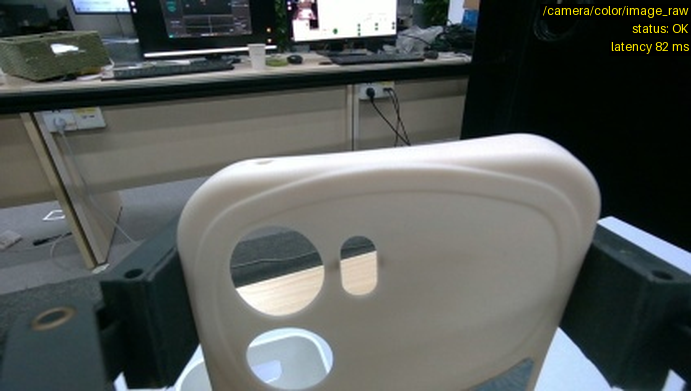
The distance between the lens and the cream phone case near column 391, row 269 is 0.07 meters.
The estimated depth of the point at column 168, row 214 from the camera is 1.98 meters.
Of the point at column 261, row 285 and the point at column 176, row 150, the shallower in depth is the point at column 261, row 285.
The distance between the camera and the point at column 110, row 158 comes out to 1.41 meters.
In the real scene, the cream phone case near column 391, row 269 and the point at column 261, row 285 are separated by 0.44 meters, point to point.
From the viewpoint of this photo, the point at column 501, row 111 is 1.35 meters away.
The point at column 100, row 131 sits 1.34 meters from the camera.
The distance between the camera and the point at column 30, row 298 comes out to 1.38 meters.
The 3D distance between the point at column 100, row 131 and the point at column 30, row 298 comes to 0.72 meters.
